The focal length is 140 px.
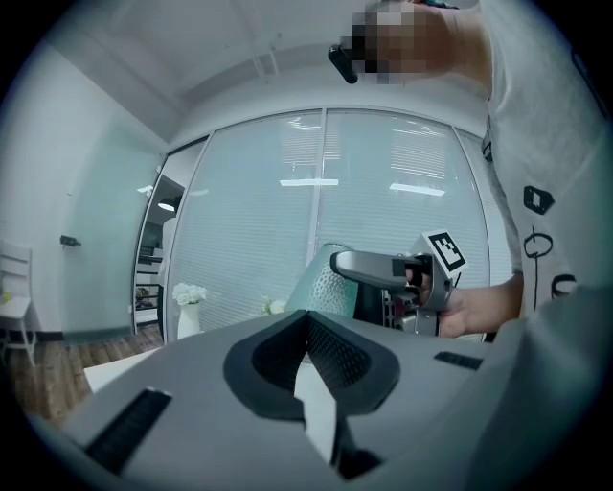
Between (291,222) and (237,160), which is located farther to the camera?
(237,160)

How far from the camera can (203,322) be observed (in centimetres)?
75.8

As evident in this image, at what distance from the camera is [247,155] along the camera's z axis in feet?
3.102

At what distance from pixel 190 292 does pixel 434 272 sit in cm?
65.7

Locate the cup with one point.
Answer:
(325, 288)

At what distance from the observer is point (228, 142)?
1.040 metres

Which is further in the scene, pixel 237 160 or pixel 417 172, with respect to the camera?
pixel 237 160

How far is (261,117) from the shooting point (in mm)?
1015

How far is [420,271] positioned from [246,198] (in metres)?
0.941

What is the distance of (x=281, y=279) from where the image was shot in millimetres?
723

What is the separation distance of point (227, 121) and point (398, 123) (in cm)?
154.2

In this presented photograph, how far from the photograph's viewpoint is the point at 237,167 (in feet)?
3.093

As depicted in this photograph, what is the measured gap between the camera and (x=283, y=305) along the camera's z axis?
0.488 metres

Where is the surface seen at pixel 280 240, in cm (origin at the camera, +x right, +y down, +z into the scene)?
(-14.0, -1.7, 76.5)

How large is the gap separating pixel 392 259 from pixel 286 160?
0.939m

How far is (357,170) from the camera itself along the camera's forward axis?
761 millimetres

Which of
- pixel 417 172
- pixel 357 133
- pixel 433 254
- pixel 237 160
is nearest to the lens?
pixel 433 254

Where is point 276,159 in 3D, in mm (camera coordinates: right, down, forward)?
(-200, -563, 881)
